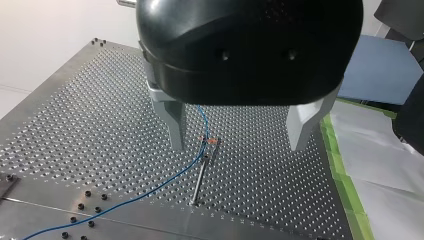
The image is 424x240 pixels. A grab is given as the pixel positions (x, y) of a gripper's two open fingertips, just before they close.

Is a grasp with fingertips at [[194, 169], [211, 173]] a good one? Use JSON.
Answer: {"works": true}

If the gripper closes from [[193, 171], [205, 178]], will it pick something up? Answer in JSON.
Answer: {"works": true}

